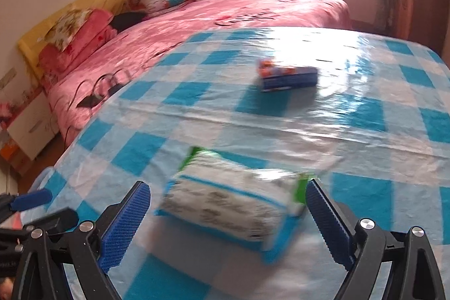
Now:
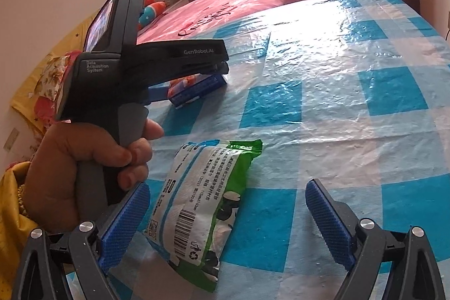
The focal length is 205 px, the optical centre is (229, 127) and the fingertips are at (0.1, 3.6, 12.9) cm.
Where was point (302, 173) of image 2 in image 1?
[394, 169]
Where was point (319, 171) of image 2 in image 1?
[405, 170]
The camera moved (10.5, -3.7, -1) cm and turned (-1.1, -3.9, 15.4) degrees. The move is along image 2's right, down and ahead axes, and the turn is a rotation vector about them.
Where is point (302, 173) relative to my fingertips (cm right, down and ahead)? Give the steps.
In image 1: (394, 169)
Lens distortion: too large to triangulate
Depth by eye ≈ 13.1 cm
Right of the camera ≈ 4.9 cm
Down from the camera ≈ 3.1 cm
From the fingertips = (right, down, depth) − fingertips = (4.9, 3.1, 13.1) − (0.1, 3.6, 12.9) = (4.8, -0.5, 0.2) cm
Would closing now pinch that exact spot? maybe
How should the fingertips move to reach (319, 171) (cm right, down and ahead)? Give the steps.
In image 1: (405, 170)
Lens distortion: too large to triangulate
Depth by eye ≈ 12.6 cm
Right of the camera ≈ 6.0 cm
Down from the camera ≈ 3.0 cm
From the fingertips = (right, down, depth) − fingertips = (6.0, 3.0, 12.6) − (0.1, 3.6, 12.9) = (5.9, -0.6, -0.3) cm
Would closing now pinch that exact spot? no
